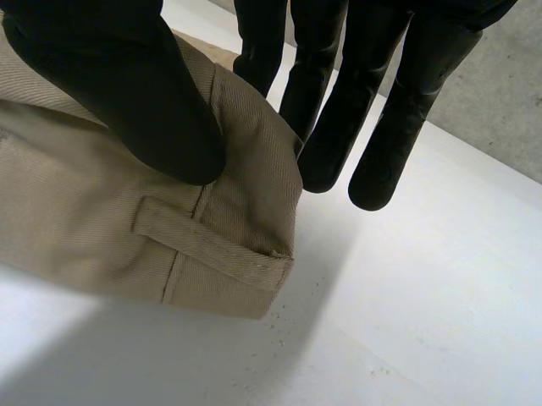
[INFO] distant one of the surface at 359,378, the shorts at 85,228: The surface at 359,378
